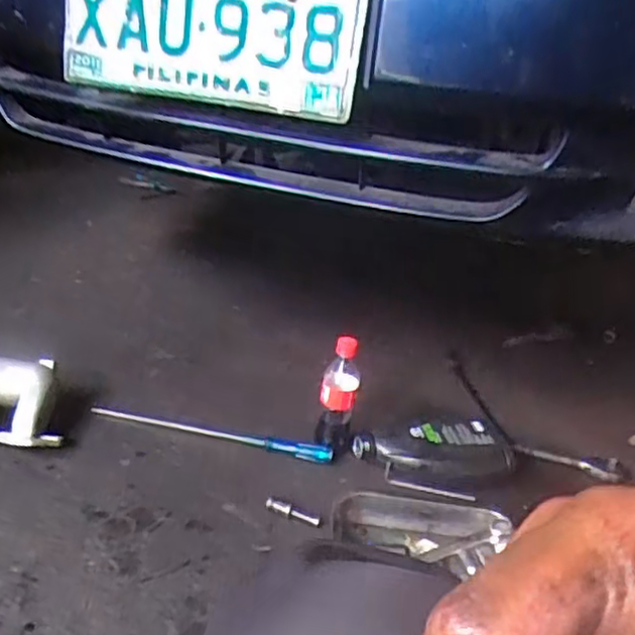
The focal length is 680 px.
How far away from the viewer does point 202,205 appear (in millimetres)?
1600

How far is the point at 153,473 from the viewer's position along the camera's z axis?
3.218 ft

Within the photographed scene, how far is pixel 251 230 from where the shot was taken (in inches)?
63.58

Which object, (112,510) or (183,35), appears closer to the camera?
(183,35)

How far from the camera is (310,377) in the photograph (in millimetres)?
1267

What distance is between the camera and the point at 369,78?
2.492ft

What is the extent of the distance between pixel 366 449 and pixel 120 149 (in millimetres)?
565

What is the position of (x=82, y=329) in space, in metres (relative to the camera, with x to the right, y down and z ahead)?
(-0.455, 0.022, 1.317)

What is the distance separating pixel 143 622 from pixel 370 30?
699 mm

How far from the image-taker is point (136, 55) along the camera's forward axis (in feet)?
2.673

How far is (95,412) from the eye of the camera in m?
1.083

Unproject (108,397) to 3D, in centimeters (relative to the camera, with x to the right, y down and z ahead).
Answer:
(-34.2, 13.1, 111.3)

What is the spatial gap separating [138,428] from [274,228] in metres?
0.662

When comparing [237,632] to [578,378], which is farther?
[578,378]

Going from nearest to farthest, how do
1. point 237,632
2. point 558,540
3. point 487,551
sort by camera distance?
1. point 558,540
2. point 237,632
3. point 487,551

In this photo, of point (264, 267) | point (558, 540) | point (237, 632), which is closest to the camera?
point (558, 540)

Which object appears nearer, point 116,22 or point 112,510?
point 116,22

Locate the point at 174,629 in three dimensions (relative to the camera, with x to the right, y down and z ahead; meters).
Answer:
(-0.160, 0.350, 0.765)

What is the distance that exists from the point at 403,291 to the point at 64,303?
0.760 meters

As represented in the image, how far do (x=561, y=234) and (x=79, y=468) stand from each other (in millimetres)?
723

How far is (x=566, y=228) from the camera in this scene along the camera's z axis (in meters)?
0.790

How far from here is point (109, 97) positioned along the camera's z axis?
909 mm

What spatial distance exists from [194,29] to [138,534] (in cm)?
63.0
